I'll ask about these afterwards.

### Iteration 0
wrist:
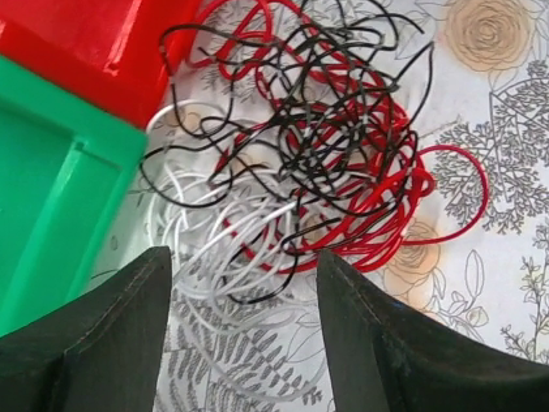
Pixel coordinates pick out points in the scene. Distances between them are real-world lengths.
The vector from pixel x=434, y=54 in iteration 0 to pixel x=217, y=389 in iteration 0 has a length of 176 millimeters.

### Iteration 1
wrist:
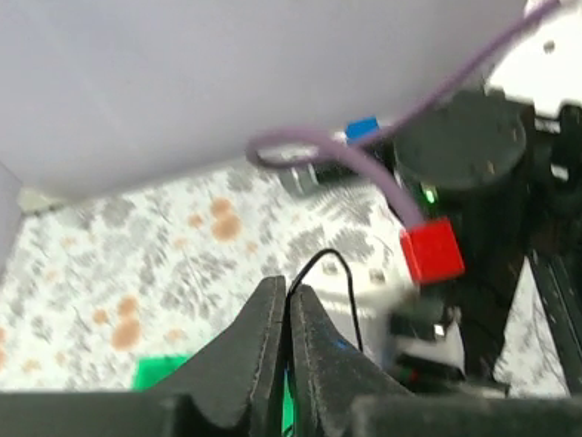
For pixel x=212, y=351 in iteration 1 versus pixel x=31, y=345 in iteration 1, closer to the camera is pixel x=212, y=351 in iteration 1.
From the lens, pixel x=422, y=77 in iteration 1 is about 772 millimeters away.
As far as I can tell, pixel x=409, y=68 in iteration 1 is 761 millimeters from the camera.
